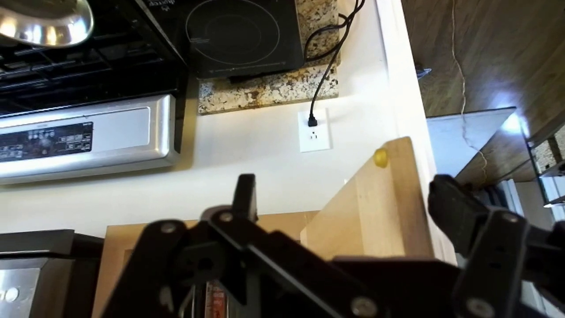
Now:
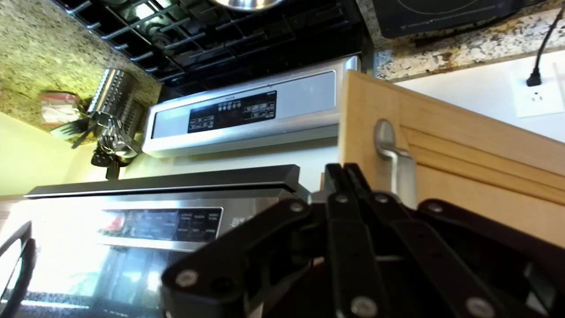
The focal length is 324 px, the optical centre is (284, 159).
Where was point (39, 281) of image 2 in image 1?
out of view
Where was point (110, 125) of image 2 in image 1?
out of view
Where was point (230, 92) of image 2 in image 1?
[41, 120]
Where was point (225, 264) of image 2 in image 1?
on the gripper
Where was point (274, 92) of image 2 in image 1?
[90, 123]
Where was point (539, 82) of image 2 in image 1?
[316, 123]
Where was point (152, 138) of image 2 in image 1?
out of view
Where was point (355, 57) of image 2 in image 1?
[169, 95]
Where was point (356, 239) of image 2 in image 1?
on the gripper
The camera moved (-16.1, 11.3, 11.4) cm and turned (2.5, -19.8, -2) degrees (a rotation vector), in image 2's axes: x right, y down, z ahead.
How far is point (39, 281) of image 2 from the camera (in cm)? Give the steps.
Match in image 1: out of view, so can't triangulate
Estimated depth ≈ 59.1 cm
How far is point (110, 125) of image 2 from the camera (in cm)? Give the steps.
Match in image 1: out of view, so can't triangulate
Estimated depth ≈ 115.5 cm
